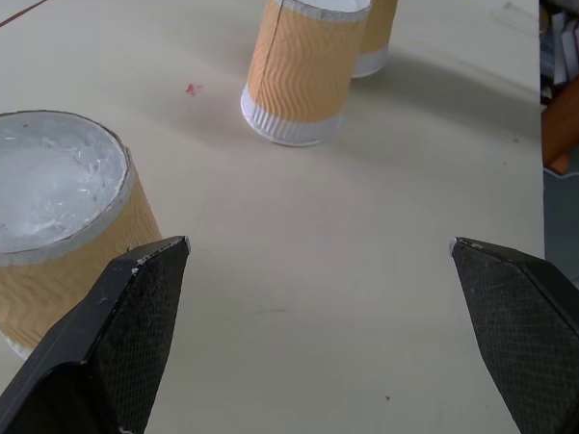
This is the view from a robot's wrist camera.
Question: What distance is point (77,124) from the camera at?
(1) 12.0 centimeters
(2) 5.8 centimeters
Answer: 1

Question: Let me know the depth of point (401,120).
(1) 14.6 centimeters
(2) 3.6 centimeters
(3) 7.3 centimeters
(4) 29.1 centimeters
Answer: 4

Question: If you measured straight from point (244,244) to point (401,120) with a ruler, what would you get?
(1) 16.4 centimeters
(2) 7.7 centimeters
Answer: 1

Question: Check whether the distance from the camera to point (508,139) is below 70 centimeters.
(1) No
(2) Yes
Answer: 2

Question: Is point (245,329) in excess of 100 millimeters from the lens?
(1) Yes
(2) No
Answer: 1

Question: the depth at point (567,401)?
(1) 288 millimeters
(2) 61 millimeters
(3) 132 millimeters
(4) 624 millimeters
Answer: 2

